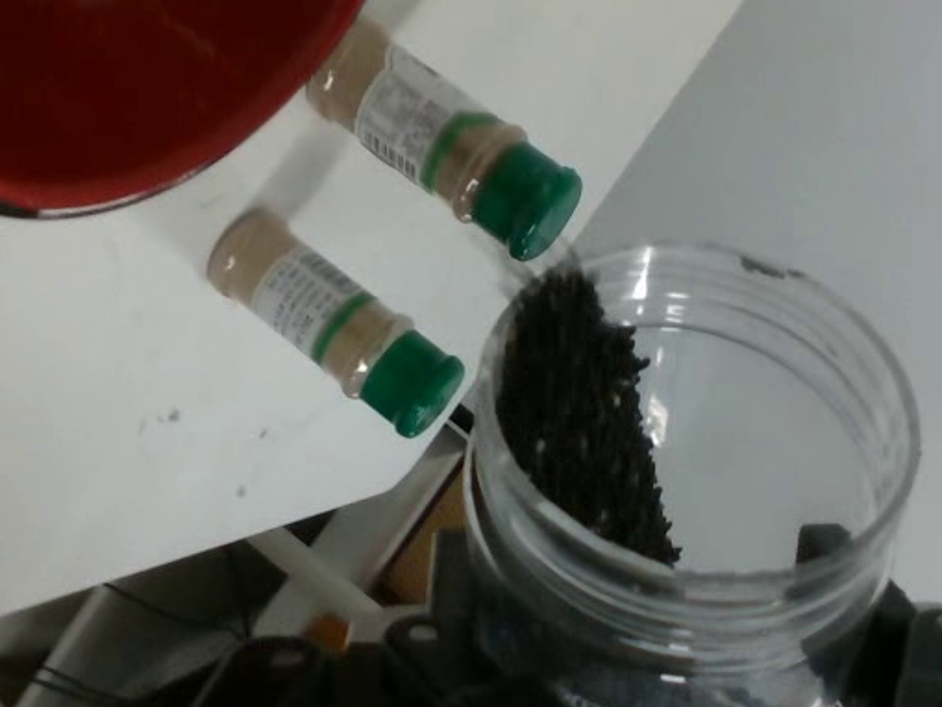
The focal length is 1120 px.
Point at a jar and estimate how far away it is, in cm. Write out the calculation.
Location: (404, 111)
Edges: (415, 182), (476, 102)
Apparent size = √((476 - 415)² + (182 - 102)²) = 101 px
Actual size ≈ 3.4 cm
Distance from the camera = focal length × actual size / apparent size = 1120 × 3.4 / 101 = 37.7 cm
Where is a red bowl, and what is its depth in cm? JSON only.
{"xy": [21, 106], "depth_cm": 24.1}
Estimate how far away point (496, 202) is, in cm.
37.9
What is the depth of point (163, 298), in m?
0.416
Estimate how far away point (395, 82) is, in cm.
38.6
